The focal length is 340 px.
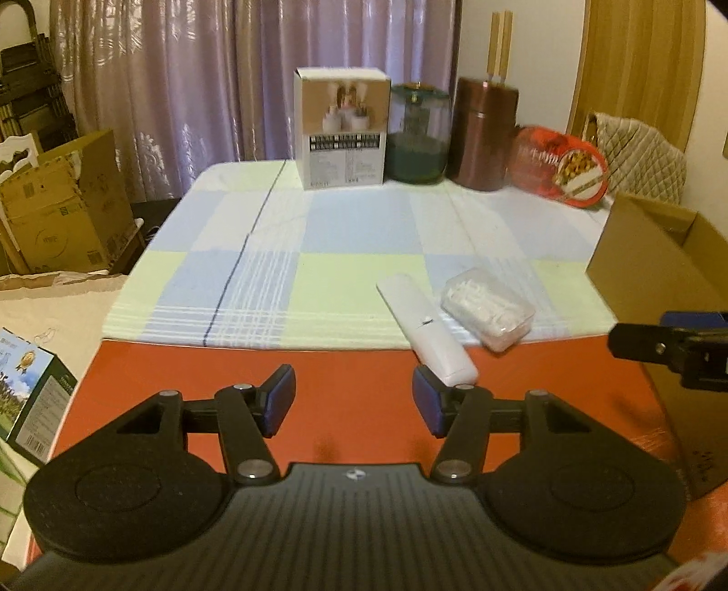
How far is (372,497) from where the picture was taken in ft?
0.17

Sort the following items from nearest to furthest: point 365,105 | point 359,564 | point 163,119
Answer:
point 359,564 → point 365,105 → point 163,119

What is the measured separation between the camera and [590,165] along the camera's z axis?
0.49 meters

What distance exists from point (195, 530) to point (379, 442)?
0.675ft

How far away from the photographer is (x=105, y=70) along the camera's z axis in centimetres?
95.9

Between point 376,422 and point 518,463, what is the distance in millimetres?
196

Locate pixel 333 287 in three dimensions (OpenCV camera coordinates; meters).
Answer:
(-0.022, -0.003, 0.352)

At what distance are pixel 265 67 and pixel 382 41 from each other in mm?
469

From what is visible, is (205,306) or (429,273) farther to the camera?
(429,273)

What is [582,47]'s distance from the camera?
0.45 metres

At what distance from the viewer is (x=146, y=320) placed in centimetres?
30.3

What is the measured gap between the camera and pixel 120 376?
25.3 cm

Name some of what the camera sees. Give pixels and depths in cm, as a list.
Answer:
- green jar [419,132]: 49.3 cm
- red tabletop [354,373]: 27.6 cm
- white carton [342,128]: 46.2 cm
- red food bowl [561,166]: 51.3 cm
- white case [426,328]: 29.3 cm
- checked cloth [291,255]: 39.2 cm

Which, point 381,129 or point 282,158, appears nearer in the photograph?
point 381,129

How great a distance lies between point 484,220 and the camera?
1.549ft

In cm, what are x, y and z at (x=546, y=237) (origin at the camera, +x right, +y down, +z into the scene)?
(28.7, -8.0, 44.9)

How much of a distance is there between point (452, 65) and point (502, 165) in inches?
35.92

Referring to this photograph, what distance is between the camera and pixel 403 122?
483 mm
